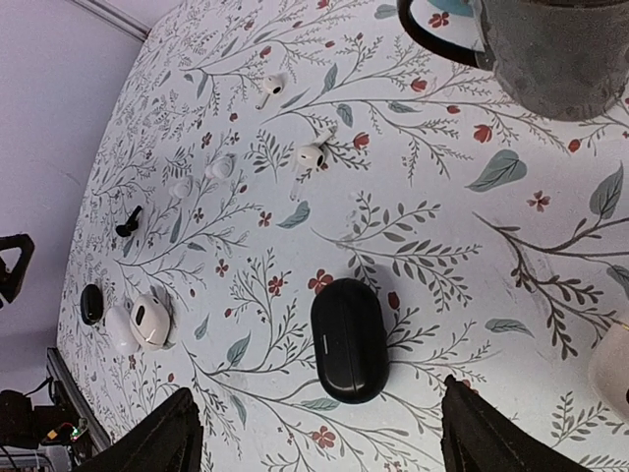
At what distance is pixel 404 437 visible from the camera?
15.1 cm

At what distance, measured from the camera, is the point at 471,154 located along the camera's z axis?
0.167 meters

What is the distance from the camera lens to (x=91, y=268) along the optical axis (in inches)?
16.80

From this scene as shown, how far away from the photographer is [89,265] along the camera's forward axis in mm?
436

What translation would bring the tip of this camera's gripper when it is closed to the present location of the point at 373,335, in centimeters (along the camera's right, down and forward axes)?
(2.7, -0.3, 6.4)

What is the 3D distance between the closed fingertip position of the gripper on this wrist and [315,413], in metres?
0.106

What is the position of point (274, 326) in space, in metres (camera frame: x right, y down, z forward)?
(-0.027, 0.061, 0.214)

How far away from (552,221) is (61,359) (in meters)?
0.727

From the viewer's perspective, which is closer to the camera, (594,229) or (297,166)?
(594,229)

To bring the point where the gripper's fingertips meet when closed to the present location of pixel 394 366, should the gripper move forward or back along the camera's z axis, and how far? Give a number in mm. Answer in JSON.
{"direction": "forward", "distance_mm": 72}

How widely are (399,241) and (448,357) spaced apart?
0.068 meters

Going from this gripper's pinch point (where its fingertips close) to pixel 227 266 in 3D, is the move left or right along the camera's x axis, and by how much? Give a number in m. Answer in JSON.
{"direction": "left", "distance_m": 0.069}

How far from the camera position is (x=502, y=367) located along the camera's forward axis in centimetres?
13.5

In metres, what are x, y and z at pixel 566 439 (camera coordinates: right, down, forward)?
(0.118, 0.097, 0.106)

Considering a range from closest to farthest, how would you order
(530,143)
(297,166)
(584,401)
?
1. (584,401)
2. (530,143)
3. (297,166)

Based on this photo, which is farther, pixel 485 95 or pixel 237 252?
pixel 237 252

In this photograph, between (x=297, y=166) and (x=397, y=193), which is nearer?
(x=397, y=193)

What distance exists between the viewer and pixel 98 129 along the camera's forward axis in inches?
23.27

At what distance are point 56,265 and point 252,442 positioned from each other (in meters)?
0.610

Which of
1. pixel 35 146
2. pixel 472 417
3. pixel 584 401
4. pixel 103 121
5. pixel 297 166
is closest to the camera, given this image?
pixel 472 417

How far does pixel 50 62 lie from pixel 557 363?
840mm

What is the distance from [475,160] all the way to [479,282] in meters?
0.065

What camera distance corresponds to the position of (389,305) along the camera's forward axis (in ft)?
0.575

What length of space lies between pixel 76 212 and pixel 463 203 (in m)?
0.714

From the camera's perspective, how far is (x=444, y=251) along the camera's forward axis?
165 millimetres

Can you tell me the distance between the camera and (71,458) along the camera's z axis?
400 millimetres

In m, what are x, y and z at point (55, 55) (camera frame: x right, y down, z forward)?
(-0.531, -0.364, 0.472)
